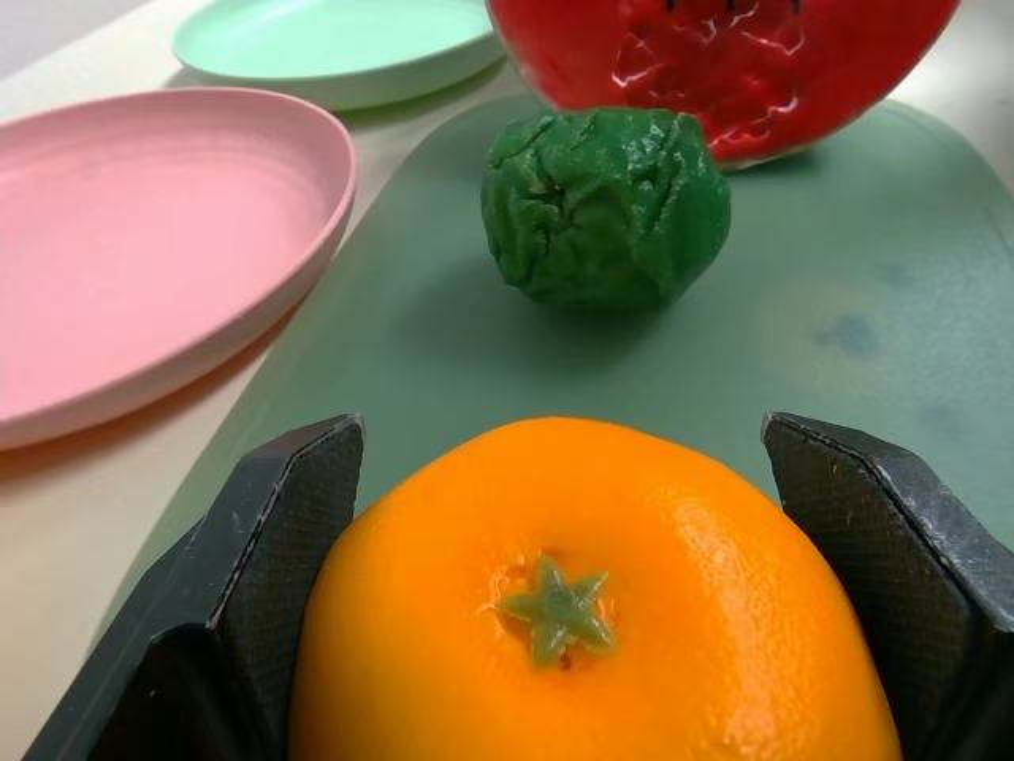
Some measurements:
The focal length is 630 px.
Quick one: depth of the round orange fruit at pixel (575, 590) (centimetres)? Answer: 6.6 centimetres.
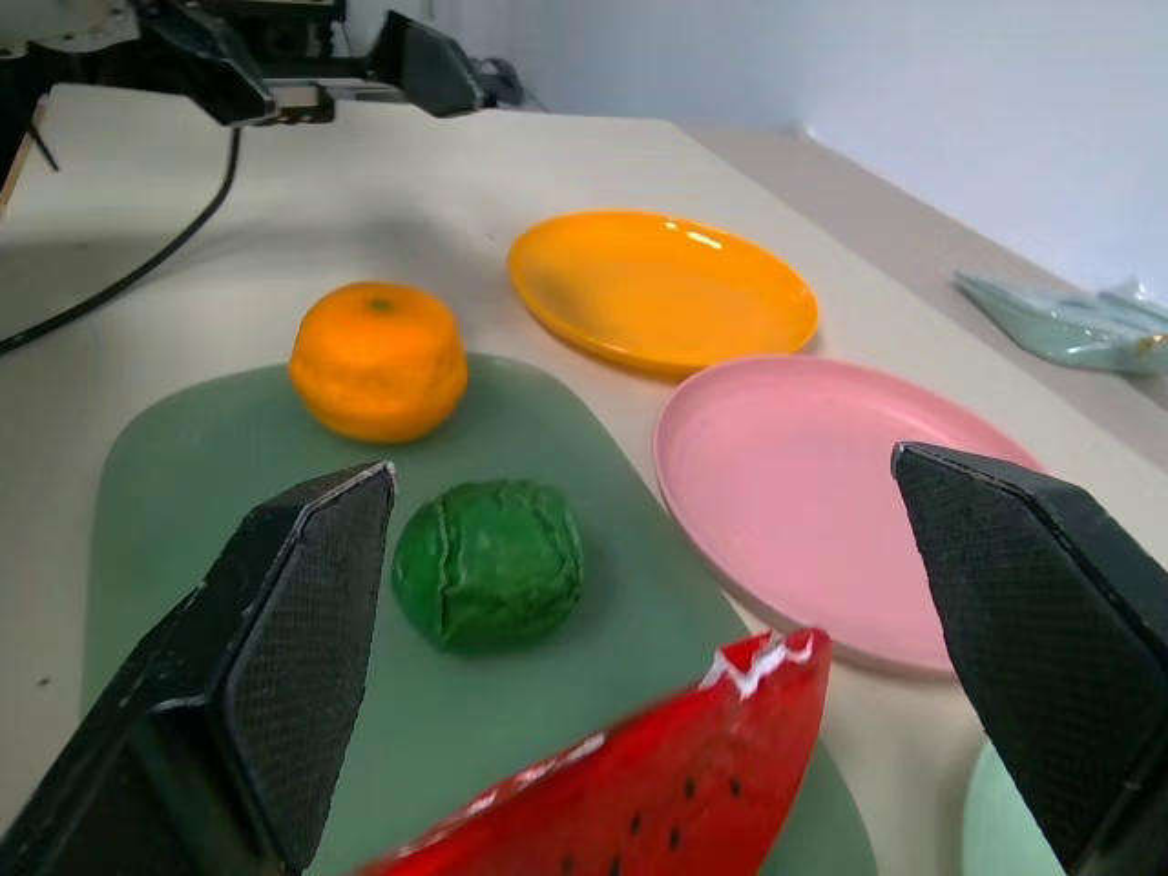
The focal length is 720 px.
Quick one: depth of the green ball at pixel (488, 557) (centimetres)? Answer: 22.1 centimetres.
